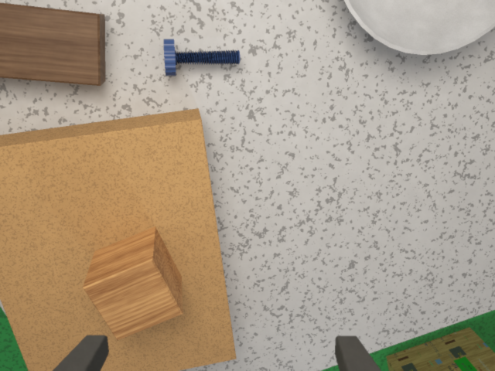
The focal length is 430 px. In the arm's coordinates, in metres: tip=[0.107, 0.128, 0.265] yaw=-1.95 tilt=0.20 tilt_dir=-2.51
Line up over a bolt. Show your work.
Bolt: pixel (196, 57)
Where the gripper would land: (191, 142)
Gap right in the image ≈ 0.008 m
Gap up in the image ≈ 0.063 m
Image right, in the arm's axes = (cos(yaw), sin(yaw)) = (cos(-1.95), sin(-1.95)) = (-0.370, -0.929)
Image up, in the arm's axes = (-sin(yaw), cos(yaw)) = (0.929, -0.370)
Move = gap right × image right + gap up × image up = 0.008 × (-0.370, -0.929) + 0.063 × (0.929, -0.370) = (0.056, -0.031) m
Goal = tip + move = (0.107, 0.128) + (0.056, -0.031) = (0.163, 0.097) m
Length of the move = √(0.056² + (-0.031)²) = 0.064 m
Lined up before moving (within 0.02 m)? 0.064 ≥ 0.02, so no
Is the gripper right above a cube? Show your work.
Cube: pixel (134, 284)
Where the gripper would land: (191, 142)
Gap right in the image ≈ -0.050 m
Gap up in the image ≈ -0.092 m
Image right, in the arm's axes = (cos(yaw), sin(yaw)) = (cos(-1.95), sin(-1.95)) = (-0.370, -0.929)
Image up, in the arm's axes = (-sin(yaw), cos(yaw)) = (0.929, -0.370)
Move = gap right × image right + gap up × image up = -0.050 × (-0.370, -0.929) + (-0.092) × (0.929, -0.370) = (-0.067, 0.080) m
Goal = tip + move = (0.107, 0.128) + (-0.067, 0.080) = (0.040, 0.208) m
Length of the move = √((-0.067)² + 0.080²) = 0.104 m
Lined up (within 0.02 m)? 0.104 ≥ 0.02, so no
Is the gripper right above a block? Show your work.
Block: pixel (52, 45)
Where the gripper would land: (191, 142)
Gap right in the image ≈ -0.098 m
Gap up in the image ≈ 0.075 m
Image right, in the arm's axes = (cos(yaw), sin(yaw)) = (cos(-1.95), sin(-1.95)) = (-0.370, -0.929)
Image up, in the arm's axes = (-sin(yaw), cos(yaw)) = (0.929, -0.370)
Move = gap right × image right + gap up × image up = -0.098 × (-0.370, -0.929) + 0.075 × (0.929, -0.370) = (0.106, 0.063) m
Goal = tip + move = (0.107, 0.128) + (0.106, 0.063) = (0.213, 0.191) m
Length of the move = √(0.106² + 0.063²) = 0.123 m
Lined up (within 0.02 m)? 0.123 ≥ 0.02, so no
